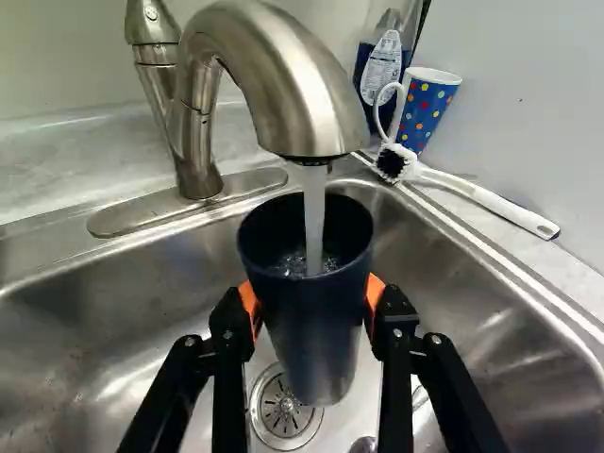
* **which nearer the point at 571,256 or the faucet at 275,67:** The faucet at 275,67
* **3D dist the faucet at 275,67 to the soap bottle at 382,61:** 37.2 centimetres
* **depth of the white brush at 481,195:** 35.9 centimetres
